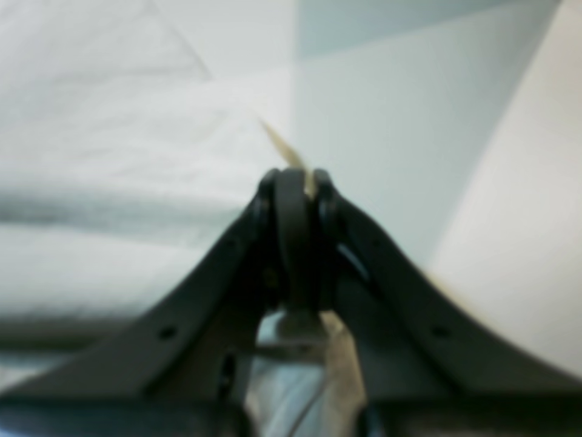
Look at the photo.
In camera coordinates, the spot at [424, 202] has a depth of 169 mm.
The spot at [532, 117] appears at a camera distance of 189 mm.
The actual distance between the spot at [507, 202] and the spot at [163, 310] is close to 175 mm.
The image puts the spot at [163, 310] at a depth of 66 mm.
Measured in 3D, the distance from the spot at [339, 238] to the spot at [424, 202] is 98 mm.
The camera is separated from the spot at [22, 46] by 192 mm.
From the camera, the spot at [507, 202] is more distant than the spot at [339, 238] by 79 mm.
From the lens, the spot at [371, 266] is about 74 mm away.
